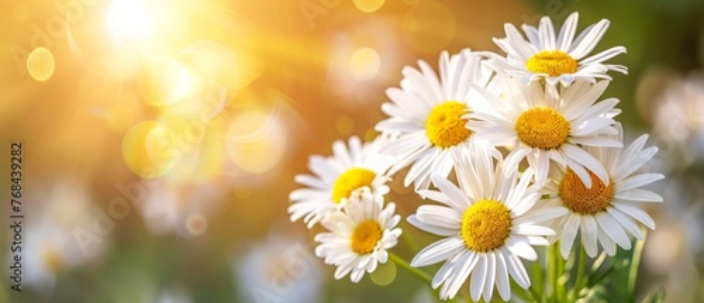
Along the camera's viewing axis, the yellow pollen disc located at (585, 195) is 16 inches out.
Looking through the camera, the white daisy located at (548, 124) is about 15 inches away.
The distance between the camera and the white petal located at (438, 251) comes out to 16 inches.
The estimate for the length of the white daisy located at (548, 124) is 2 inches.
